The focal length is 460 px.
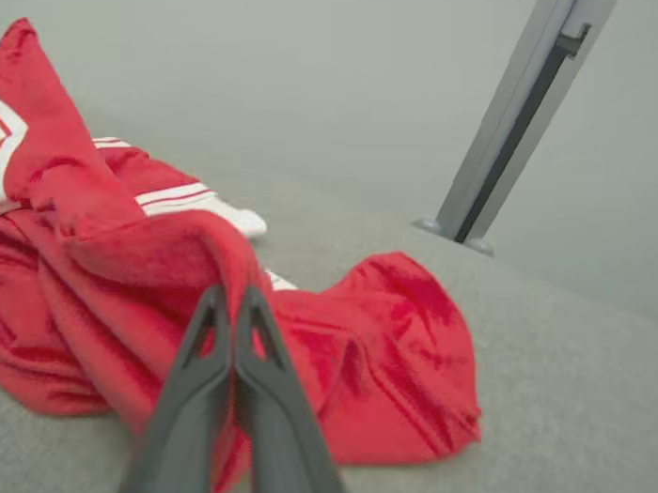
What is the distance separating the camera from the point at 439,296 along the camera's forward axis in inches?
9.32

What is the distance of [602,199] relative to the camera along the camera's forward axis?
1.957 ft

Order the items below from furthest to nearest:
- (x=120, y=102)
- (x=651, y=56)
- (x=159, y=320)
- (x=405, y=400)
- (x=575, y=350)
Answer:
(x=120, y=102)
(x=651, y=56)
(x=575, y=350)
(x=405, y=400)
(x=159, y=320)

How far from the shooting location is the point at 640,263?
60.7 centimetres

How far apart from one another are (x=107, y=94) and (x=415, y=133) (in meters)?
0.54

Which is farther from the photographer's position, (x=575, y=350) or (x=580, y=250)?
(x=580, y=250)

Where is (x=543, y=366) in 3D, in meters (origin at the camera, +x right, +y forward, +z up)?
(0.110, 0.259, -0.063)

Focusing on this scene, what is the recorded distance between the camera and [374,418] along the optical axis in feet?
0.58

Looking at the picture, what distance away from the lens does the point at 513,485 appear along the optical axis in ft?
0.61

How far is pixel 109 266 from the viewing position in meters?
0.14

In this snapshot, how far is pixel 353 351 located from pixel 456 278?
0.16 m

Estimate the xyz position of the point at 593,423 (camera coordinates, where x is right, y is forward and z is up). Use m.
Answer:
(0.122, 0.233, -0.083)

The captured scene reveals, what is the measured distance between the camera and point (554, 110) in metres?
0.58

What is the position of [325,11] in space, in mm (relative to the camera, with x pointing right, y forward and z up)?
(-6, 608, 296)

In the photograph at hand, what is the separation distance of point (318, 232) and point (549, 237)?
0.42m

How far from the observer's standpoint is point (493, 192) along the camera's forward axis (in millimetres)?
634

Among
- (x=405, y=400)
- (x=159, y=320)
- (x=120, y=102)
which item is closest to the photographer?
(x=159, y=320)

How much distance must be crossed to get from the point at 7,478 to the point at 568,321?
0.31 metres

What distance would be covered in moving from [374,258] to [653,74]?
1.477 ft

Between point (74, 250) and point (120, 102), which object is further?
point (120, 102)

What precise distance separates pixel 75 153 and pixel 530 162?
1.786 ft

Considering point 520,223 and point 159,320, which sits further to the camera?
point 520,223

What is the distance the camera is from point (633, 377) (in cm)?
27.6
